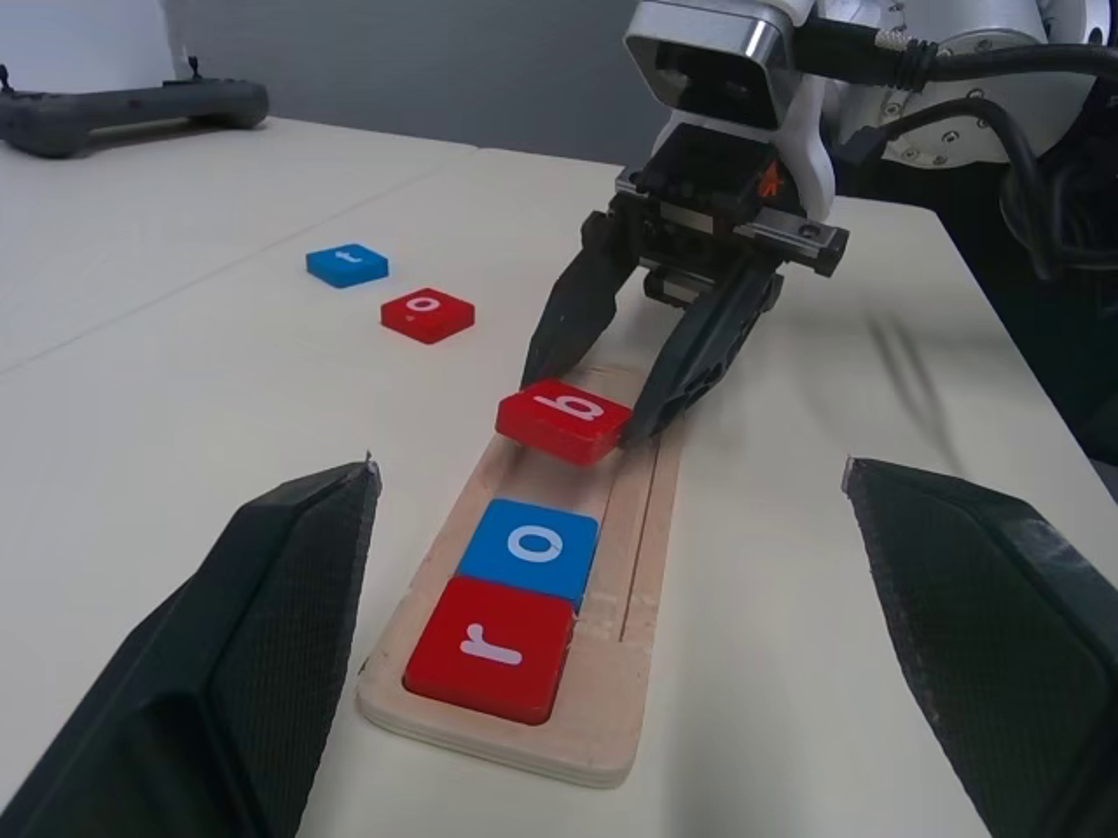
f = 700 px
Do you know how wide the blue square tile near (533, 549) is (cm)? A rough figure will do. 3
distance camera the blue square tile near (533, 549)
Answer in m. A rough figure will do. 0.18
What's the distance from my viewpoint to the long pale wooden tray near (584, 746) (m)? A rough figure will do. 0.14
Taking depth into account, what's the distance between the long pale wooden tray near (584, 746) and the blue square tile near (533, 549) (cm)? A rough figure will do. 5
